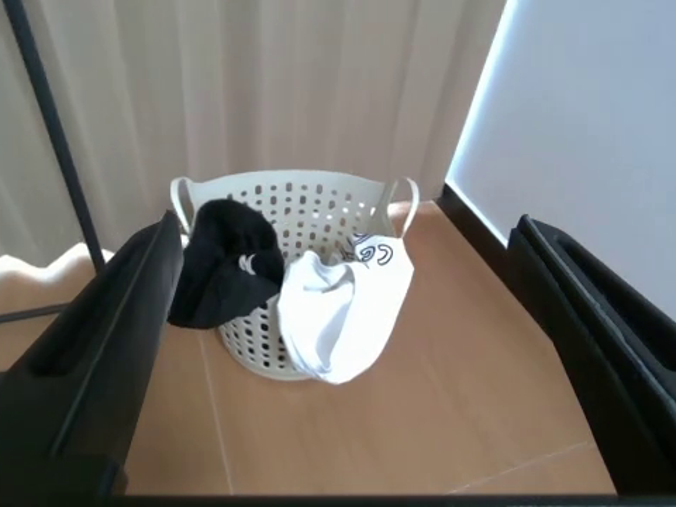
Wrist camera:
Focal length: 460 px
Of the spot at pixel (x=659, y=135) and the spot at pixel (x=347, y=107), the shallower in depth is the spot at pixel (x=659, y=135).
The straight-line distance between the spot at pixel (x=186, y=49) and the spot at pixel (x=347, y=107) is 42.2 cm.
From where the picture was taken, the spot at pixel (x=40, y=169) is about 99.8 cm away.
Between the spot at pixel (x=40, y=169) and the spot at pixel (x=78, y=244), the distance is 25.6 cm.
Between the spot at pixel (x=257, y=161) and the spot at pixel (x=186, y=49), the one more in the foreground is the spot at pixel (x=186, y=49).
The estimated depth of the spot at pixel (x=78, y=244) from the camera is 119.1 cm.
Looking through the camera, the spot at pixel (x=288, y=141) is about 117.5 cm away.
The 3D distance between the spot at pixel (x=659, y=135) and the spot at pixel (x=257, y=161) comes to 86.5 cm.
